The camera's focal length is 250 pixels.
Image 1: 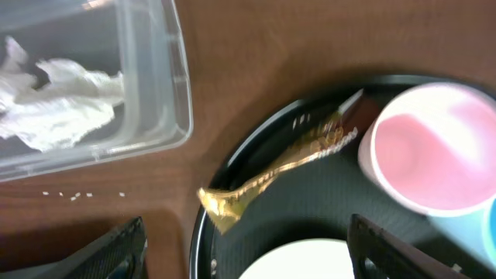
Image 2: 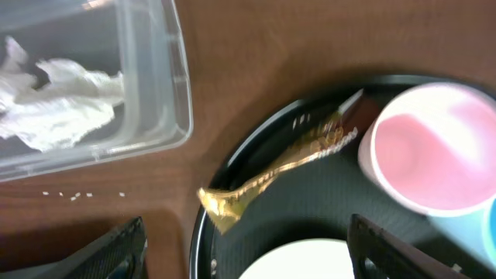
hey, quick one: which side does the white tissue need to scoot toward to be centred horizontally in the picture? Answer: right
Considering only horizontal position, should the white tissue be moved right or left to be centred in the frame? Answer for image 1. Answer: right
